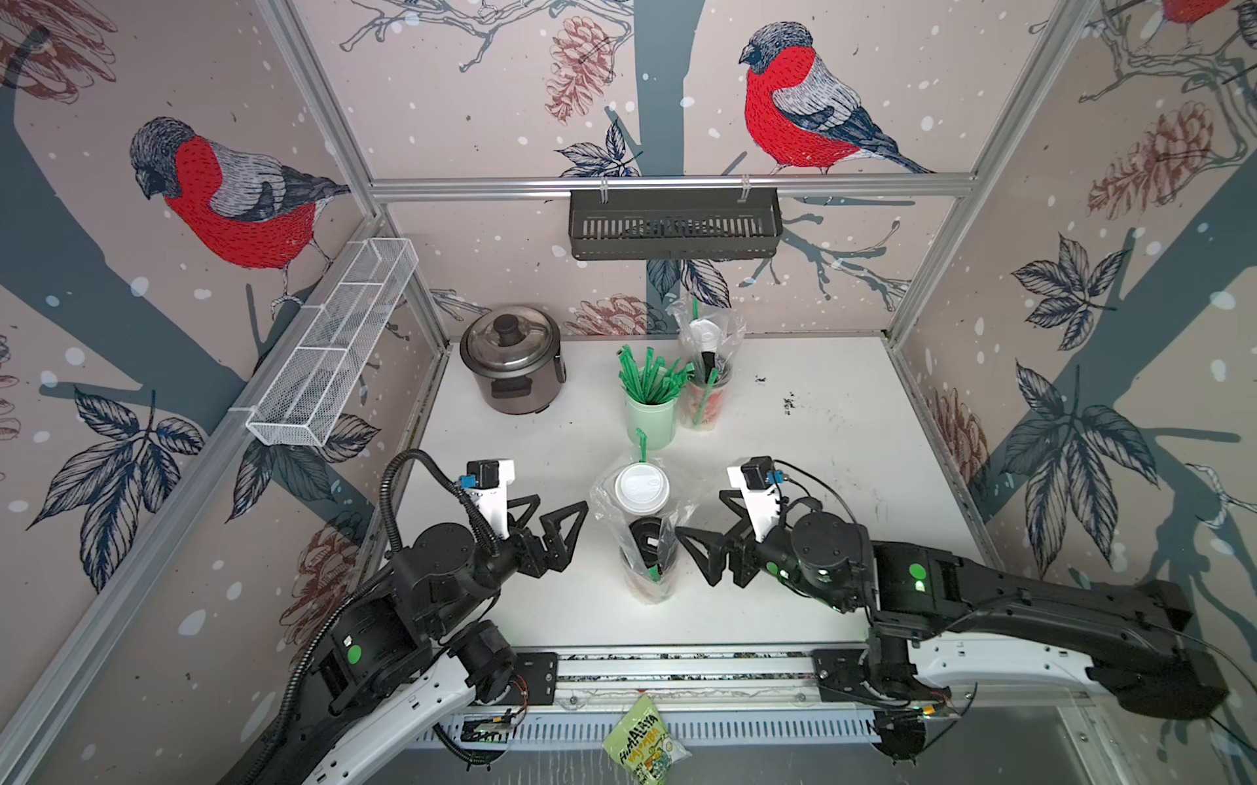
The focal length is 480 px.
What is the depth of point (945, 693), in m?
0.731
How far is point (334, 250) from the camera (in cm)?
88.3
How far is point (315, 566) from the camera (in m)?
0.818
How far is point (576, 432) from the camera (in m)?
1.081
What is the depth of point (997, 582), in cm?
47.0
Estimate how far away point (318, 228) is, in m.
0.842
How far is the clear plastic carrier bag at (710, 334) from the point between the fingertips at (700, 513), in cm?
44.9
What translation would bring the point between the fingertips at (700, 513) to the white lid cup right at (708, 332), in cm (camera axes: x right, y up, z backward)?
5.8, 27.8, -35.5
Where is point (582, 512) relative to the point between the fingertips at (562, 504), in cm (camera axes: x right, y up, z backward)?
3.4, 0.0, 4.0
